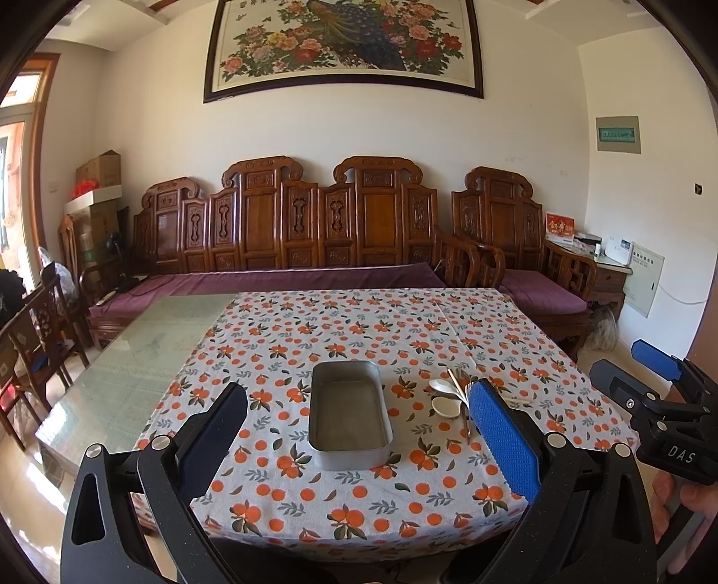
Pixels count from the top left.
The spot at pixel (281,125) from the spot at pixel (497,327), distance (centimeters)? -> 158 cm
How much is the distance from the spot at pixel (350,167) to the spot at pixel (494,99) (centimeters)? -> 112 cm
The spot at pixel (281,125): less than 71 cm from camera? -> Nope
depth of the spot at pixel (494,99)
I need it in centimeters. -> 128 cm
How much further from the camera does the spot at pixel (497,327) appear to be than the spot at pixel (475,502) (centimeters)? -> 44 cm
I need to know which of the spot at pixel (350,167) and the spot at pixel (349,516) is farther from the camera. -> The spot at pixel (350,167)
what depth is the spot at pixel (274,268) at
I need it in centimeters. -> 158 cm
